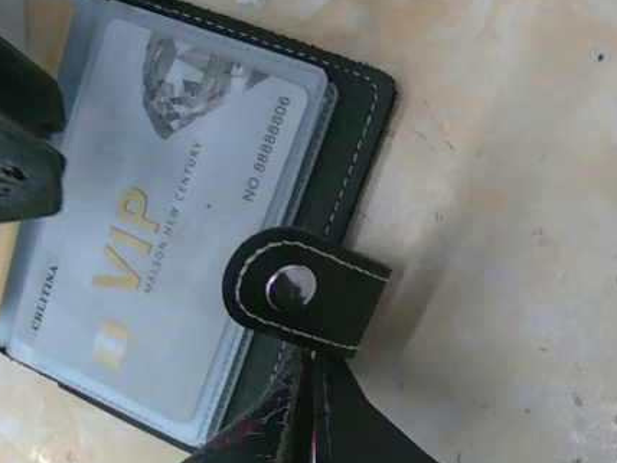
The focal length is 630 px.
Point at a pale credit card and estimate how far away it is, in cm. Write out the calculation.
Pixel: (183, 124)
Edge pixels: (103, 401), (206, 51)
Size in the image = √((206 - 103)² + (401 - 51)²) = 365 px
Actual size ≈ 9.0 cm
Depth = focal length × actual size / size in the image = 630 × 9.0 / 365 = 15.5 cm
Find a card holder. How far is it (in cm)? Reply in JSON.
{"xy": [61, 10], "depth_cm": 15.2}
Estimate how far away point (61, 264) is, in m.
0.159
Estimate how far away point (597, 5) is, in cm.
13.2
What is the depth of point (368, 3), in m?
0.143
